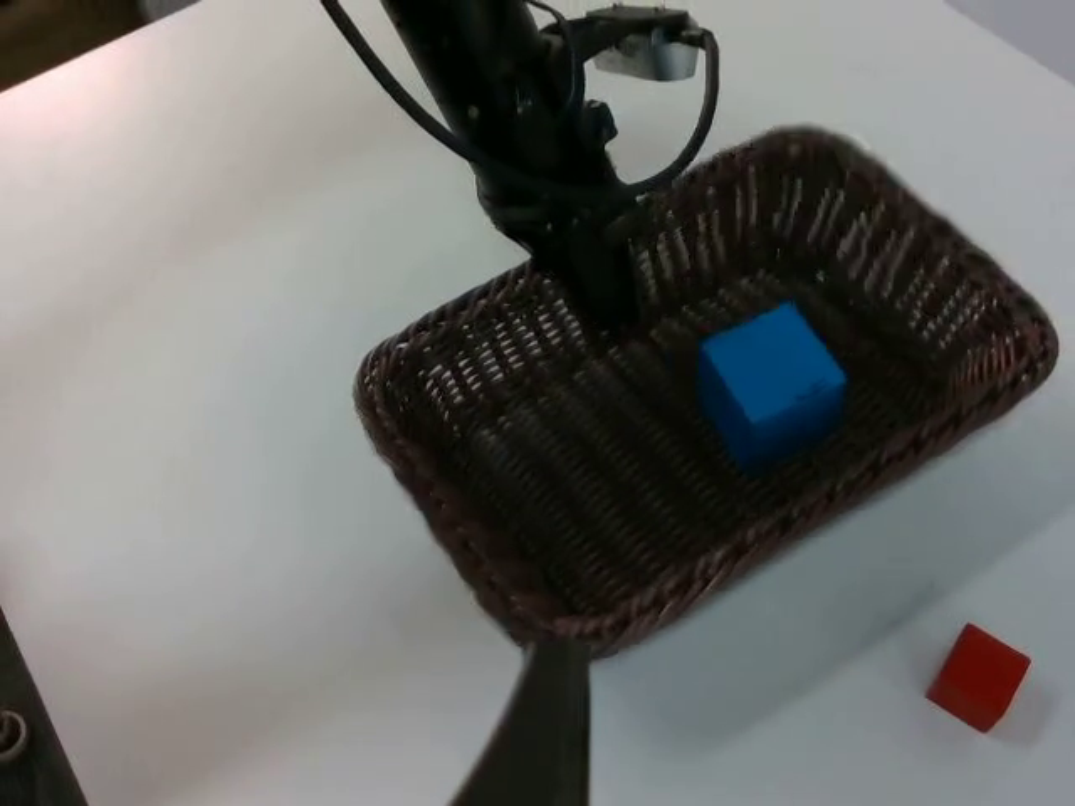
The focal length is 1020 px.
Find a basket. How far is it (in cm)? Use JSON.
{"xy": [561, 462], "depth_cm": 52.2}
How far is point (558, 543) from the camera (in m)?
0.50
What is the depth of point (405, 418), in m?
0.49
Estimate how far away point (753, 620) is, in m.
0.48
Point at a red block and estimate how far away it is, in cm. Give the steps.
Pixel: (980, 679)
Edge pixels: (957, 718), (1000, 642)
Size in pixels = sqrt((1000 - 957)**2 + (718 - 642)**2) = 87 px
Physical size ~ 3.8 cm
Distance from the camera = focal length * physical size / size in pixels = 1020 * 3.8 / 87 = 44.6 cm
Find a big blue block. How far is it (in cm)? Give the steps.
Pixel: (770, 382)
Edge pixels: (708, 417), (830, 356)
Size in pixels = sqrt((830 - 708)**2 + (417 - 356)**2) = 136 px
Physical size ~ 6.7 cm
Distance from the camera = focal length * physical size / size in pixels = 1020 * 6.7 / 136 = 50.2 cm
